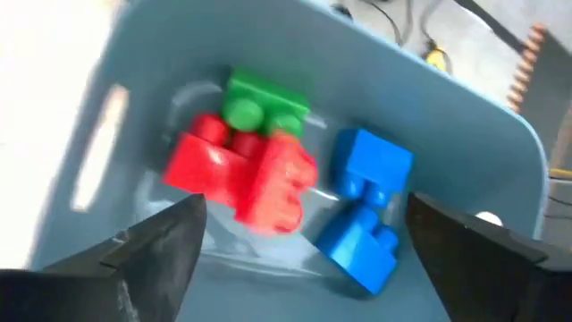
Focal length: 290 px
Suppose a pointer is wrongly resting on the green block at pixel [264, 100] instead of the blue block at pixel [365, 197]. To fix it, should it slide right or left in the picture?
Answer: right
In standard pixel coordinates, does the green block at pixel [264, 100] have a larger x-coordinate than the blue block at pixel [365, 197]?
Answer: no
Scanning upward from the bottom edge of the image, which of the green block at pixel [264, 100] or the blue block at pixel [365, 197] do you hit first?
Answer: the blue block
